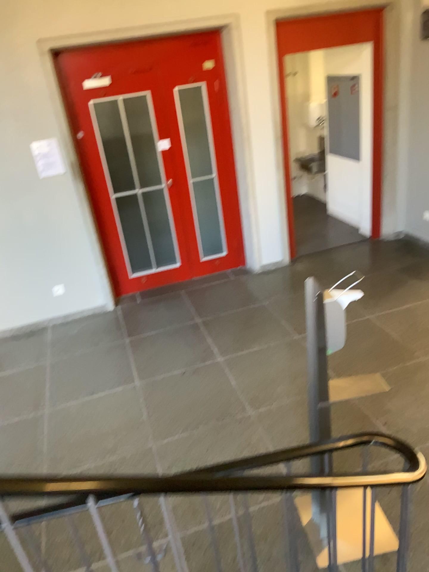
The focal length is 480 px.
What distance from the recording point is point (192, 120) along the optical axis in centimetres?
463

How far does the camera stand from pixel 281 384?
3.39 meters

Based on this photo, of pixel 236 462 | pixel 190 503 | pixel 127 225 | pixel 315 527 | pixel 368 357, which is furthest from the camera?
pixel 127 225

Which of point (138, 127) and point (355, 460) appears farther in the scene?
point (138, 127)

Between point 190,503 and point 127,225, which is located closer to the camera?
point 190,503

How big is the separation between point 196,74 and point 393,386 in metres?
3.24

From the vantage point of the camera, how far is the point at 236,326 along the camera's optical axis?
4.21 m

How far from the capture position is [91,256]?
4633 millimetres

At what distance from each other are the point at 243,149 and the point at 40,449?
3.19m

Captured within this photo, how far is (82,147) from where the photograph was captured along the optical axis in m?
4.33

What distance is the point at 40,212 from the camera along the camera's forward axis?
14.2 ft

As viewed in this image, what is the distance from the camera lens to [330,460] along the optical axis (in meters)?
2.67

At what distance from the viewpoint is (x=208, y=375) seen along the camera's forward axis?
11.8 feet

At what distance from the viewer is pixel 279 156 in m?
4.78

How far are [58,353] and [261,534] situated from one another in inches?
100

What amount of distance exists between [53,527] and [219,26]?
4054 mm

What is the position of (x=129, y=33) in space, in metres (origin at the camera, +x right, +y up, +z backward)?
(-0.70, 2.06, -3.99)

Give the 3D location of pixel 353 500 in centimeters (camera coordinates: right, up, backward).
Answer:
(67, -105, -227)

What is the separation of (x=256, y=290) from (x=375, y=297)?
1138 millimetres

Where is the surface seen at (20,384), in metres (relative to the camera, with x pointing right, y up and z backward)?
(-1.56, -0.84, -3.83)

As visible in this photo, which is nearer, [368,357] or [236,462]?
[236,462]

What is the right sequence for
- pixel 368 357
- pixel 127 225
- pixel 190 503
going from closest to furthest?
pixel 190 503, pixel 368 357, pixel 127 225

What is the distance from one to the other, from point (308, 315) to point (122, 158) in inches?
126
